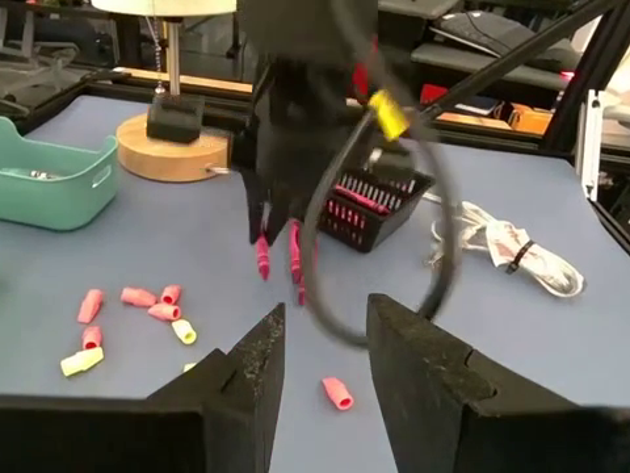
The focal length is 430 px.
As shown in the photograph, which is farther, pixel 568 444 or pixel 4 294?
pixel 4 294

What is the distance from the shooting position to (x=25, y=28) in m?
2.39

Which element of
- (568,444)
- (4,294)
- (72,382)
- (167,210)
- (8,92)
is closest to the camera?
(568,444)

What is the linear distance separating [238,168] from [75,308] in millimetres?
160

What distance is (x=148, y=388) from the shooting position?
258 mm

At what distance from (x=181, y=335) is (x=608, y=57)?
63.6 centimetres

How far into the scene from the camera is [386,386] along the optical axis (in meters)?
0.09

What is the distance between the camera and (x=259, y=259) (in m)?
0.35

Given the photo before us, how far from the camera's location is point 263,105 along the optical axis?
9.87 inches

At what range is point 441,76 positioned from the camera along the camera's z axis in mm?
966

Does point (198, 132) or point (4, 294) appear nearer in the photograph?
point (198, 132)

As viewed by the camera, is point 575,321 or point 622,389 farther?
point 575,321

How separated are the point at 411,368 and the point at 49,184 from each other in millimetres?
350

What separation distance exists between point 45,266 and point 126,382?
0.463 ft

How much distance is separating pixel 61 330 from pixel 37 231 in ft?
0.42

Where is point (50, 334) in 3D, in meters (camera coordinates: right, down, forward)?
(-0.183, 0.068, 0.276)

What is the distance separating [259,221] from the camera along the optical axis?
0.32m

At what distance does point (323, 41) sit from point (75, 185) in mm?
261

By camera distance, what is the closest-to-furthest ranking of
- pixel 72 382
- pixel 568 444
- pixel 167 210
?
pixel 568 444 → pixel 72 382 → pixel 167 210

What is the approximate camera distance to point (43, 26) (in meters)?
2.60

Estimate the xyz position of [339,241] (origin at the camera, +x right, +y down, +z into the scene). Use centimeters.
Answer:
(2.2, 0.5, 41.7)

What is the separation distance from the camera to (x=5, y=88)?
261.6 cm

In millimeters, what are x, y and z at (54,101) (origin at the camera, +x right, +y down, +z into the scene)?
(-365, -189, 564)
